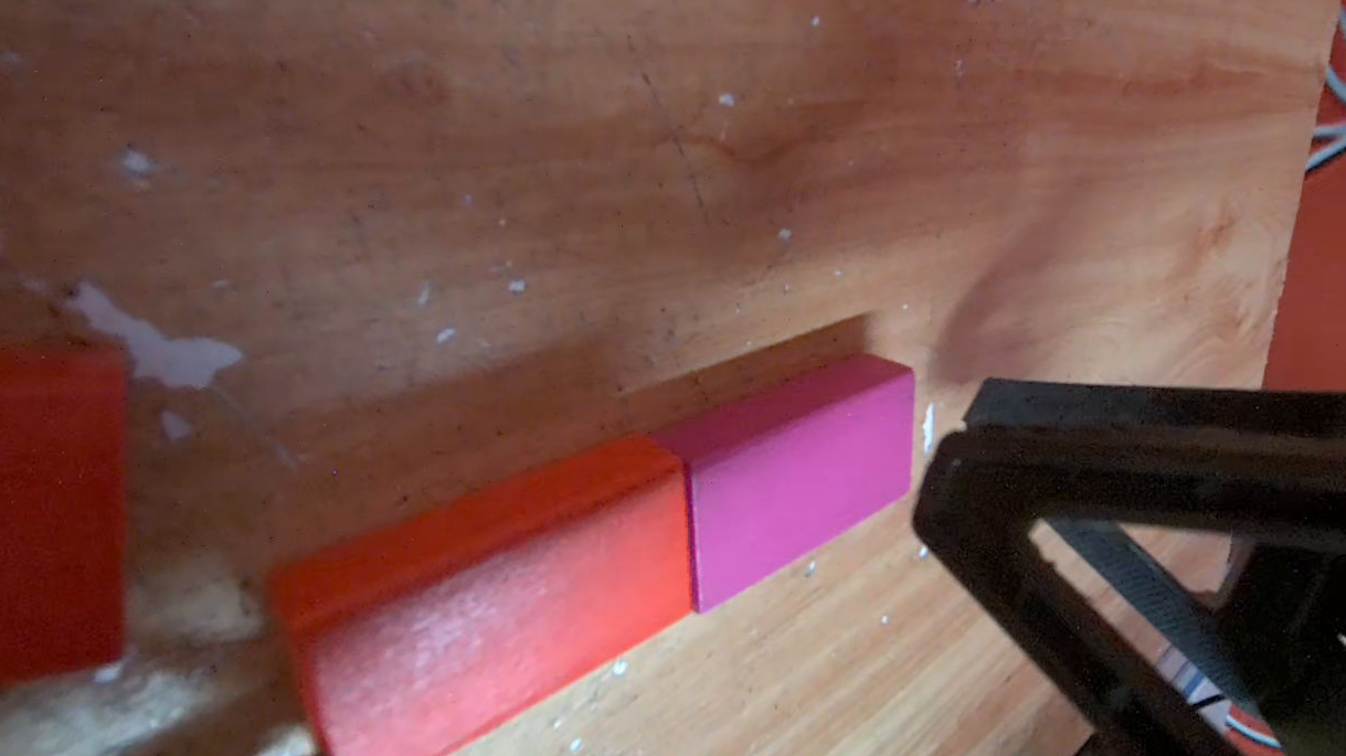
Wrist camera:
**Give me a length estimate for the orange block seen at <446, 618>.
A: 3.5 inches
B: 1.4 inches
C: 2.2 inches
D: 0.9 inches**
C

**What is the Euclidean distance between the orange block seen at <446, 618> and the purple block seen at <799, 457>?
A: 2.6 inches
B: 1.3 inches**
A

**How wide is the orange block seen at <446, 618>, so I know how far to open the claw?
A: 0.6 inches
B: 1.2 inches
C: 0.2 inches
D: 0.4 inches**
B

